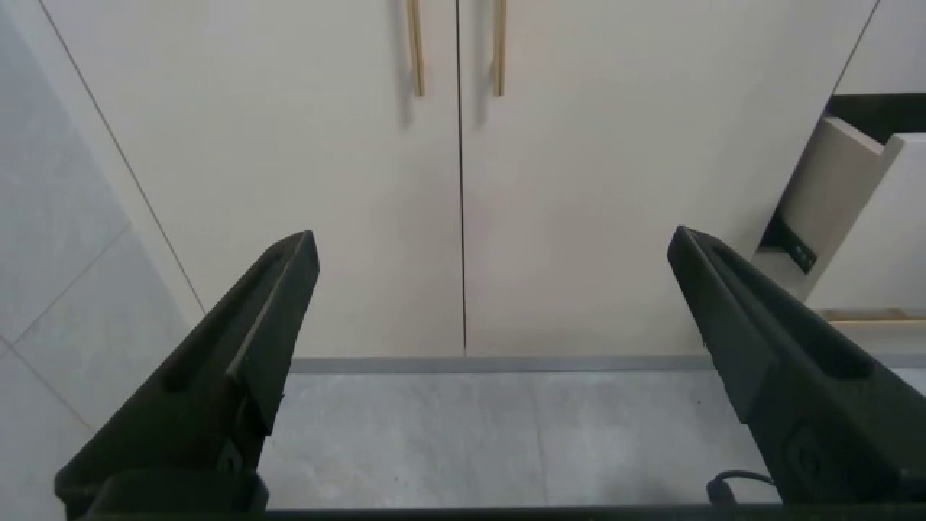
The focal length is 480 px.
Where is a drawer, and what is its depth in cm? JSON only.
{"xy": [850, 217], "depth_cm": 51.0}
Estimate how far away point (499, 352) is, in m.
0.791
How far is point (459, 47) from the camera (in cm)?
48.3
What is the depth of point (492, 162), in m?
0.567
